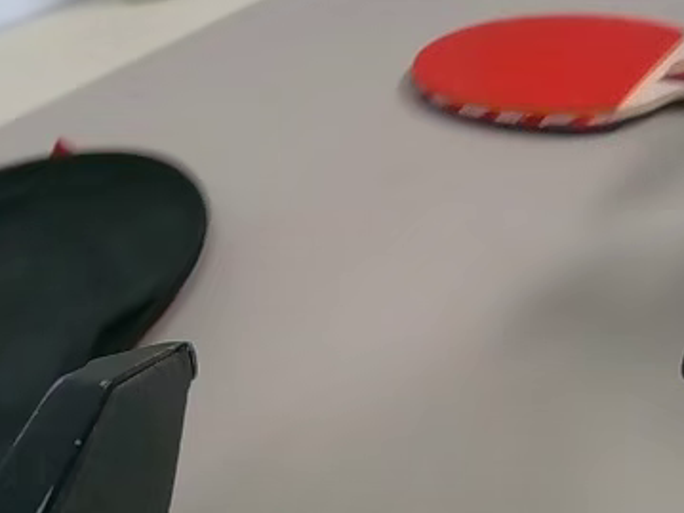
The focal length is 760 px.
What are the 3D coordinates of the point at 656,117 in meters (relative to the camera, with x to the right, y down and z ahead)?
(0.168, -0.074, 0.397)

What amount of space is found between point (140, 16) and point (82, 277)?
398 millimetres

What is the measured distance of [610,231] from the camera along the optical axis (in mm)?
314

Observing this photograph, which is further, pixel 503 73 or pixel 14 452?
pixel 503 73

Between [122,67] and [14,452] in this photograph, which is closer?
[14,452]

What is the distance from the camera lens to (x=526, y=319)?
0.272 metres

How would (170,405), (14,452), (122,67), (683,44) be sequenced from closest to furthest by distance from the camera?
(14,452)
(170,405)
(683,44)
(122,67)

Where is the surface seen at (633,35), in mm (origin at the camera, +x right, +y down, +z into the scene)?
(176, -134, 453)

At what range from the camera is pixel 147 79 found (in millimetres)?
526

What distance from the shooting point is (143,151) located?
43.0 centimetres

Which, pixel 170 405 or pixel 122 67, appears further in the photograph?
pixel 122 67

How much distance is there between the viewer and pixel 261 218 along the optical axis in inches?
14.02

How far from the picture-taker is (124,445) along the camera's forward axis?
0.252ft

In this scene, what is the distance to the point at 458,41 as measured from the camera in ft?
1.608

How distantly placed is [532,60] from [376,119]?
103mm

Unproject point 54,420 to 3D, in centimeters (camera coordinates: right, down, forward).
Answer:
(-2.7, 1.6, 7.2)

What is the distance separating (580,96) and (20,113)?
352mm

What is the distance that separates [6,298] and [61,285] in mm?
23

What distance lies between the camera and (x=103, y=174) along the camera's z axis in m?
0.395

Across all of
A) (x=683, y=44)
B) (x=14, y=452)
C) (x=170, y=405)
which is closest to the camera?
(x=14, y=452)

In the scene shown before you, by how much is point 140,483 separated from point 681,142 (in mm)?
359

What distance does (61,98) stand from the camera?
1.698 feet

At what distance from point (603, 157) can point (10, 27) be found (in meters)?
0.538
